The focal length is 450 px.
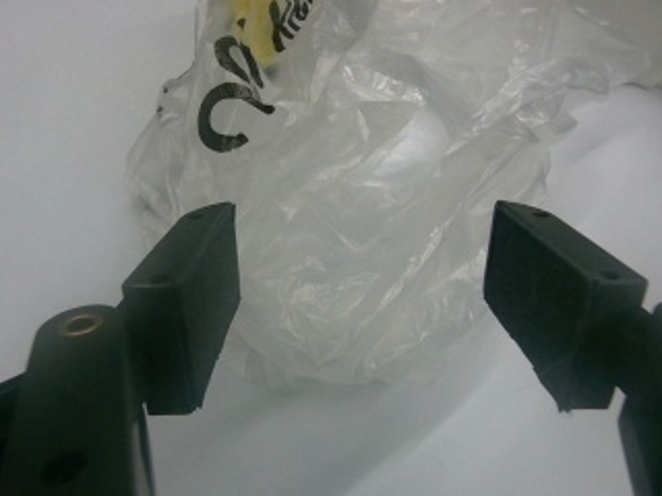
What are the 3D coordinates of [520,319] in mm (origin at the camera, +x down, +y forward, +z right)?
(16, 97, 41)

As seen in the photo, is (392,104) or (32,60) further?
(32,60)

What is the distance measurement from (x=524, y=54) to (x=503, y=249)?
0.209 meters

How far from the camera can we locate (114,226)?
0.221 metres

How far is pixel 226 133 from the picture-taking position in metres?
0.150

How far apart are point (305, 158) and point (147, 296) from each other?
0.105 metres

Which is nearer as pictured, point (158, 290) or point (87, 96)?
point (158, 290)

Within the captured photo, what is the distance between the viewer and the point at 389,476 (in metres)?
0.179

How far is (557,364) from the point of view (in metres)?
0.084

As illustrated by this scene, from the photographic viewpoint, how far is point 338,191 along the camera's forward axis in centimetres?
17.9

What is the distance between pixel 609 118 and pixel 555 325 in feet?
1.063

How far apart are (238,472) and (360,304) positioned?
0.266ft

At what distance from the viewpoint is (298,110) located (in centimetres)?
16.4

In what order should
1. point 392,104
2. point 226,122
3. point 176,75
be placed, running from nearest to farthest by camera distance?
point 226,122 → point 392,104 → point 176,75

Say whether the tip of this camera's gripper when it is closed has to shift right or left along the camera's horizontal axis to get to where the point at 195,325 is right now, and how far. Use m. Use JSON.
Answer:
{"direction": "left", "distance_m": 0.030}

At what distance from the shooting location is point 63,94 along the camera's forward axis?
26.1cm

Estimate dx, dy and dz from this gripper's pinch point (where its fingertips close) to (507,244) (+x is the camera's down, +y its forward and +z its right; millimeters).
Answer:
(4, -6, 35)

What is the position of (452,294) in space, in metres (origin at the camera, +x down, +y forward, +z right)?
(0.018, 0.174, 0.047)

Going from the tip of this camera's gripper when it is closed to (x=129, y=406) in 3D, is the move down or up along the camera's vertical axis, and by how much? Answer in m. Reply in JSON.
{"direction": "down", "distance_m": 0.025}

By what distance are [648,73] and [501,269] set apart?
35.9 centimetres

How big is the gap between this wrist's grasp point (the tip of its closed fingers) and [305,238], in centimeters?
6.4

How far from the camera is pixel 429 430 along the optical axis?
0.627 feet

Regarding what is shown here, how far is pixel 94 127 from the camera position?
252mm

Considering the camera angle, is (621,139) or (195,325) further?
(621,139)

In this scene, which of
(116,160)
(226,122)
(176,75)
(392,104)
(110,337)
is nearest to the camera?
(110,337)

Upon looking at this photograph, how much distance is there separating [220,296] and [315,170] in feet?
0.288

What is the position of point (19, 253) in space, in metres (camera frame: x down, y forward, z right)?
(0.002, 0.205, -0.142)
